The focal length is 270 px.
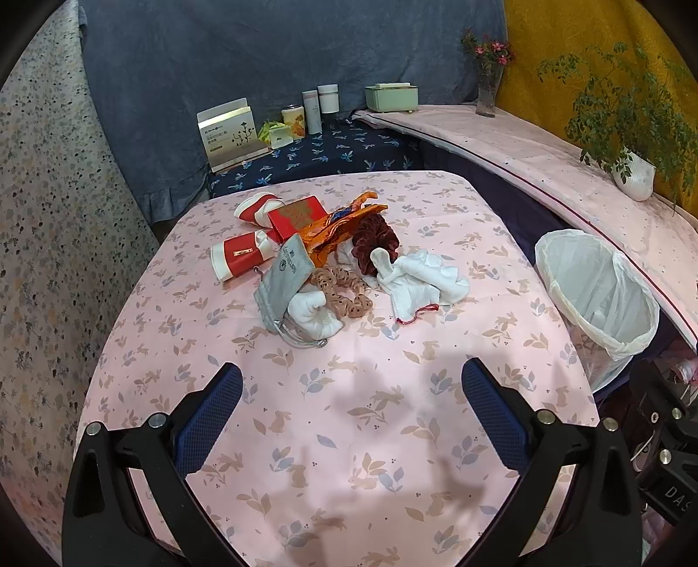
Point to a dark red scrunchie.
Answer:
[375,242]

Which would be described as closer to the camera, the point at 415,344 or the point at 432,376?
the point at 432,376

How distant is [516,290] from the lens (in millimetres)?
303

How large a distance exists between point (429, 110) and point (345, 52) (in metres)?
0.436

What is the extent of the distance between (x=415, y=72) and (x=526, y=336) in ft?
4.010

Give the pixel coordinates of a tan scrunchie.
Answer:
(345, 292)

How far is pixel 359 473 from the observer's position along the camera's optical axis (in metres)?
0.188

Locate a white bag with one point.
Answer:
(598, 297)

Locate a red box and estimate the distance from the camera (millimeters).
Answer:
(297, 216), 399 millimeters

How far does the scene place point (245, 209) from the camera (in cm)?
44.8

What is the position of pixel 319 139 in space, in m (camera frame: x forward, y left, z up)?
(0.911, 0.116, 0.546)

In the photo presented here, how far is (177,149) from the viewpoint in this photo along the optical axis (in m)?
0.752

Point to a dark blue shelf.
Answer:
(332, 153)

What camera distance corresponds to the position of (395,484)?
177mm

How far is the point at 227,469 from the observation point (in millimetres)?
190

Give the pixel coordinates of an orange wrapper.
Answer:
(338, 227)

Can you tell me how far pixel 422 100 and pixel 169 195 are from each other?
1190 mm

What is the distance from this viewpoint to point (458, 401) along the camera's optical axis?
223 millimetres

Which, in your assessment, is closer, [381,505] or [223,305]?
[381,505]

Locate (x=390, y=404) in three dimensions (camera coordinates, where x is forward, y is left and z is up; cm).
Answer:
(23.0, -3.7, -11.2)

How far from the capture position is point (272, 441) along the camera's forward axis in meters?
0.212

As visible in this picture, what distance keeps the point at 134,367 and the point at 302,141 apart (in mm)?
928
